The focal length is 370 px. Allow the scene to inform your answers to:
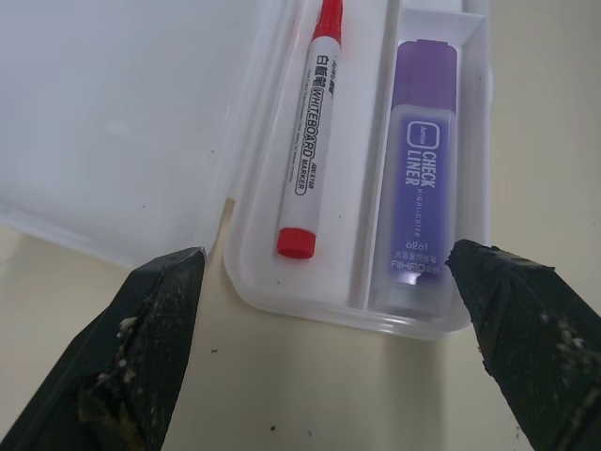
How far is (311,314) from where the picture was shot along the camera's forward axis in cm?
12.9

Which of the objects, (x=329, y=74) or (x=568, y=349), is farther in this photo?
(x=329, y=74)

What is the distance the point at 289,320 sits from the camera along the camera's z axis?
13.1 cm

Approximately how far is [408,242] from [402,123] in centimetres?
4.9

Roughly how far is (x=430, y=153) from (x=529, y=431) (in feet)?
0.308

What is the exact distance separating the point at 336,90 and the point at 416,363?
0.112 metres

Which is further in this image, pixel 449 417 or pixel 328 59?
pixel 328 59

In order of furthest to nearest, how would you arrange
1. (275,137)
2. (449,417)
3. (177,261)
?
(275,137), (449,417), (177,261)

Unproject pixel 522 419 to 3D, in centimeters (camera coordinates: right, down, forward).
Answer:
(4.4, 3.8, 7.2)

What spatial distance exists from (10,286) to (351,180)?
0.439 feet

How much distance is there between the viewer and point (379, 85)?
0.162 m

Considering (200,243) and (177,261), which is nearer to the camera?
(177,261)

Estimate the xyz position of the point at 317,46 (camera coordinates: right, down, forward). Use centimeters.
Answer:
(0.7, -7.8, 15.9)

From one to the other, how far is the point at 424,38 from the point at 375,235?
0.104 meters

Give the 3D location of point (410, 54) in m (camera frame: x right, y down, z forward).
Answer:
(0.047, -0.073, 0.156)

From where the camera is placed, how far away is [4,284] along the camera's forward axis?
0.444 feet

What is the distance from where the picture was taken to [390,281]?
0.123m

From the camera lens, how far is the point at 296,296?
5.09 inches

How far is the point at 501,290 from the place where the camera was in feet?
0.256

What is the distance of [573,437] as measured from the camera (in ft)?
0.198

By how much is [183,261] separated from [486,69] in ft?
0.504

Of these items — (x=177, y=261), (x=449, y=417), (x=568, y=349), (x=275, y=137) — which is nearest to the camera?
(x=568, y=349)

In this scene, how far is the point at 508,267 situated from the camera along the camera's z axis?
0.254 ft
